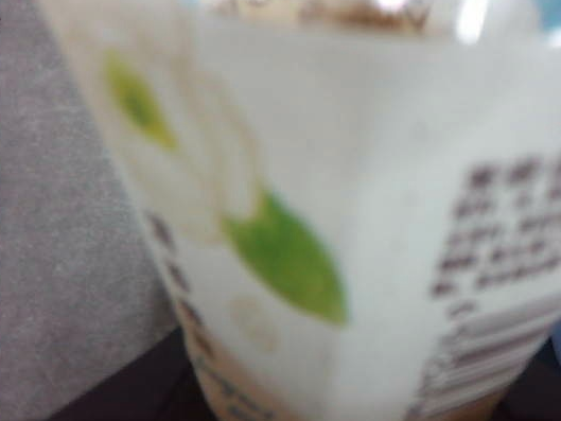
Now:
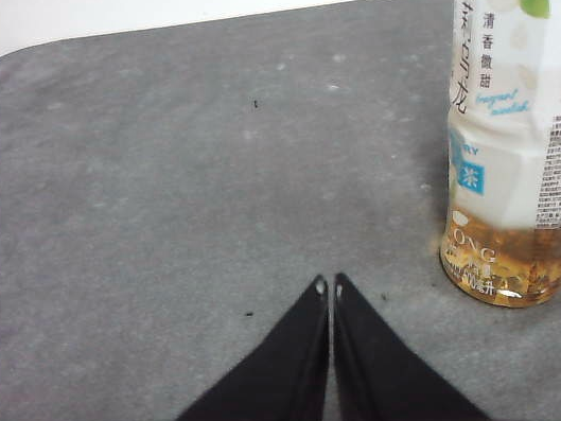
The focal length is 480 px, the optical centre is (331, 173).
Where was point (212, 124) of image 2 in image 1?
out of view
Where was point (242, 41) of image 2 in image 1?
out of view
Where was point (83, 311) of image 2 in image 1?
out of view
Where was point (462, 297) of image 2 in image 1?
out of view
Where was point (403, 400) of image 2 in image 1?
on the gripper
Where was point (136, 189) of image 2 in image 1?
out of view
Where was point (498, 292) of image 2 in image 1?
out of view
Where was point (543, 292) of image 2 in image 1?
out of view
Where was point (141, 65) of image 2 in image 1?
out of view
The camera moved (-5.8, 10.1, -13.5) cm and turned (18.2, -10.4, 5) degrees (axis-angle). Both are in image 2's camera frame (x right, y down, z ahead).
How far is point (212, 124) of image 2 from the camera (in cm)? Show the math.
Match in image 1: out of view, so can't triangulate
Depth by eye: about 43.5 cm
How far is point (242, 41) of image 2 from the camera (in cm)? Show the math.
Match in image 1: out of view, so can't triangulate
Depth by eye: about 59.9 cm
